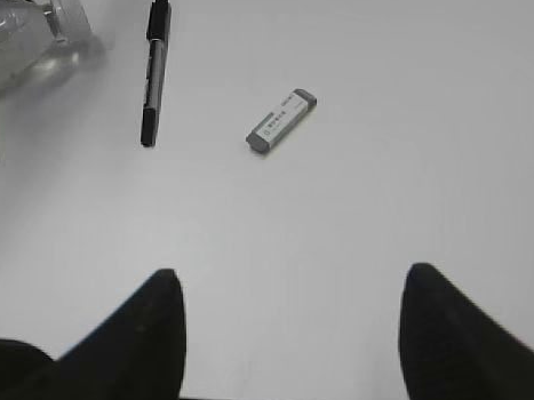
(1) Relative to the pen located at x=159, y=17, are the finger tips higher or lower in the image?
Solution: Lower
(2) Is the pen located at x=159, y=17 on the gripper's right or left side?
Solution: Left
